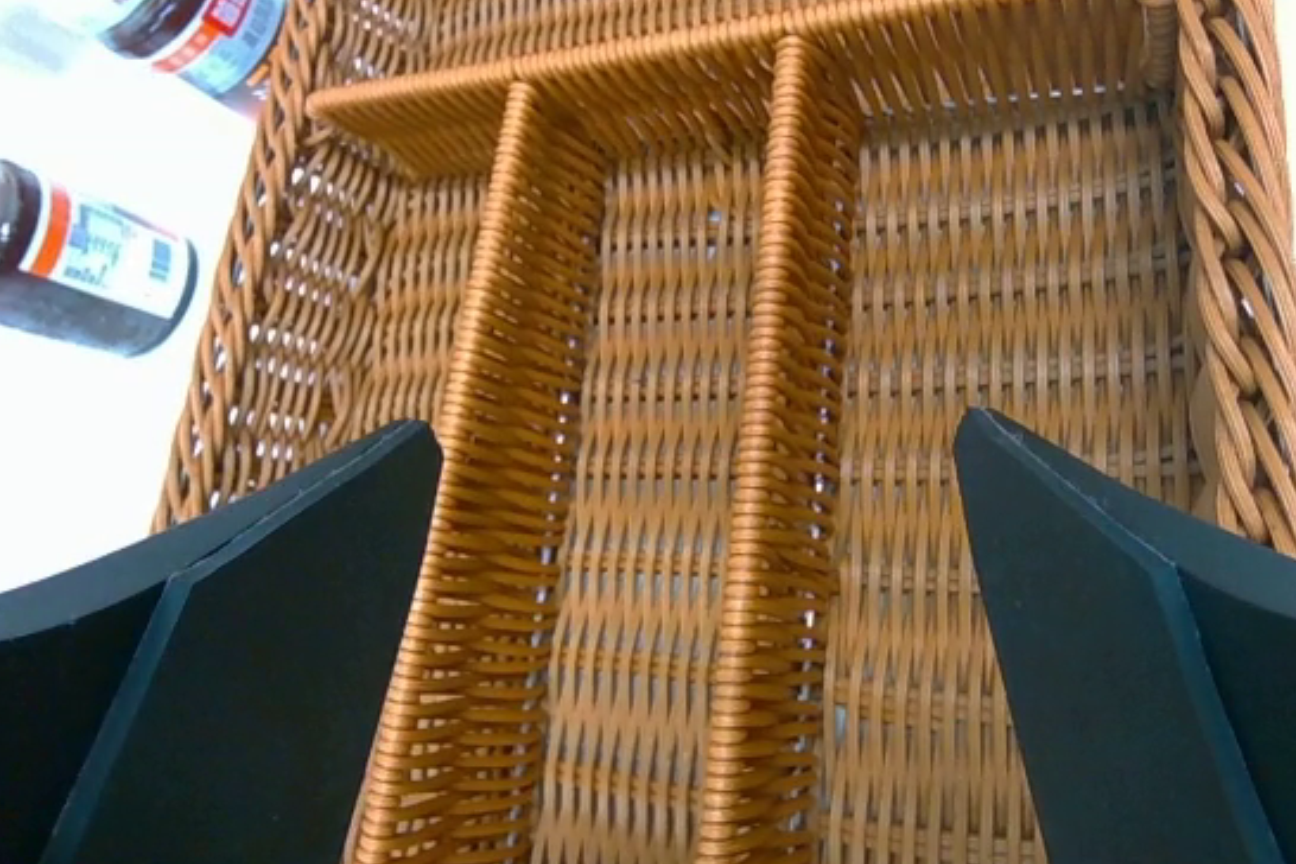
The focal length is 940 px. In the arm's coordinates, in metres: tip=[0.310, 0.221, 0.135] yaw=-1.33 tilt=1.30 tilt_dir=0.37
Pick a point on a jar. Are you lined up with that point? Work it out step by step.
Jar: at (60, 264)
Where the gripper would land if lowered straight down: (881, 532)
Gap right in the image ≈ -0.294 m
Gap up in the image ≈ 0.114 m
Image right, in the arm's axes = (cos(yaw), sin(yaw)) = (cos(-1.33), sin(-1.33)) = (0.238, -0.971)
Image up, in the arm's axes = (-sin(yaw), cos(yaw)) = (0.971, 0.238)
Move = gap right * image right + gap up * image up = -0.294 * (0.238, -0.971) + 0.114 * (0.971, 0.238) = (0.041, 0.313) m
New position = tip + move = (0.310, 0.221) + (0.041, 0.313) = (0.351, 0.534) m
Length of the move = sqrt(0.041^2 + 0.313^2) = 0.316 m
Lined up (within 0.02 m)? 0.316 >= 0.02, so no
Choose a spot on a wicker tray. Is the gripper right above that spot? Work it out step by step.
Wicker tray: at (812, 188)
Where the gripper would land if lowered straight down: (881, 532)
Gap right in the image ≈ 0.000 m
Gap up in the image ≈ 0.079 m
Image right, in the arm's axes = (cos(yaw), sin(yaw)) = (cos(-1.33), sin(-1.33)) = (0.238, -0.971)
Image up, in the arm's axes = (-sin(yaw), cos(yaw)) = (0.971, 0.238)
Move = gap right * image right + gap up * image up = 0.000 * (0.238, -0.971) + 0.079 * (0.971, 0.238) = (0.077, 0.019) m
New position = tip + move = (0.310, 0.221) + (0.077, 0.019) = (0.387, 0.240) m
Length of the move = sqrt(0.077^2 + 0.019^2) = 0.079 m
Lined up (within 0.02 m)? 0.079 >= 0.02, so no
